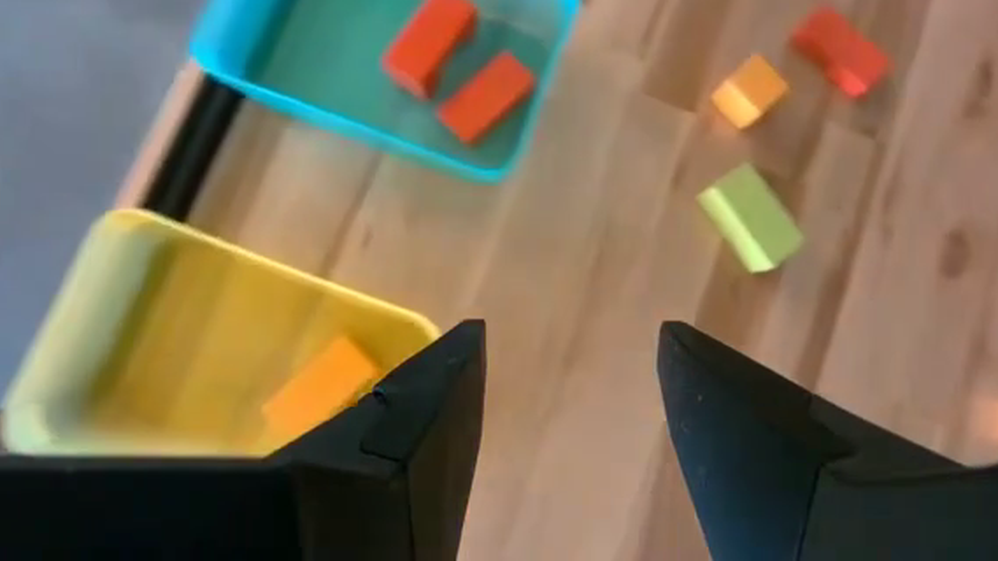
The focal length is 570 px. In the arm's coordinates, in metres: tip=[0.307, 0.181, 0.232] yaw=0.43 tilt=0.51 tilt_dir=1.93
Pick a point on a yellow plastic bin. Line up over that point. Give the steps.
Yellow plastic bin: at (185, 325)
Spot straight below the gripper: (533, 346)
Offset right in the image ≈ -0.210 m
Offset up in the image ≈ 0.013 m
Image right, in the arm's axes = (cos(yaw), sin(yaw)) = (cos(0.43), sin(0.43)) = (0.909, 0.417)
Image up, in the arm's axes = (-sin(yaw), cos(yaw)) = (-0.417, 0.909)
Move = offset right * image right + offset up * image up = -0.210 * (0.909, 0.417) + 0.013 * (-0.417, 0.909) = (-0.196, -0.076) m
Goal = tip + move = (0.307, 0.181) + (-0.196, -0.076) = (0.111, 0.105) m
Distance to move = sqrt((-0.196)^2 + (-0.076)^2) = 0.210 m
Lined up already (within 0.02 m)? 0.210 >= 0.02, so no
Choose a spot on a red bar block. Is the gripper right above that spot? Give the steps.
Red bar block: at (828, 41)
Spot straight below the gripper: (533, 346)
Offset right in the image ≈ 0.196 m
Offset up in the image ≈ 0.199 m
Image right, in the arm's axes = (cos(yaw), sin(yaw)) = (cos(0.43), sin(0.43)) = (0.909, 0.417)
Image up, in the arm's axes = (-sin(yaw), cos(yaw)) = (-0.417, 0.909)
Move = offset right * image right + offset up * image up = 0.196 * (0.909, 0.417) + 0.199 * (-0.417, 0.909) = (0.095, 0.263) m
Goal = tip + move = (0.307, 0.181) + (0.095, 0.263) = (0.402, 0.444) m
Distance to move = sqrt(0.095^2 + 0.263^2) = 0.280 m
Lined up (within 0.02 m)? 0.280 >= 0.02, so no
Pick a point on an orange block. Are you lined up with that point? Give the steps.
Orange block: at (439, 28)
Spot straight below the gripper: (533, 346)
Offset right in the image ≈ -0.058 m
Offset up in the image ≈ 0.187 m
Image right, in the arm's axes = (cos(yaw), sin(yaw)) = (cos(0.43), sin(0.43)) = (0.909, 0.417)
Image up, in the arm's axes = (-sin(yaw), cos(yaw)) = (-0.417, 0.909)
Move = offset right * image right + offset up * image up = -0.058 * (0.909, 0.417) + 0.187 * (-0.417, 0.909) = (-0.131, 0.146) m
Goal = tip + move = (0.307, 0.181) + (-0.131, 0.146) = (0.176, 0.327) m
Distance to move = sqrt((-0.131)^2 + 0.146^2) = 0.196 m
Lined up (within 0.02 m)? 0.196 >= 0.02, so no
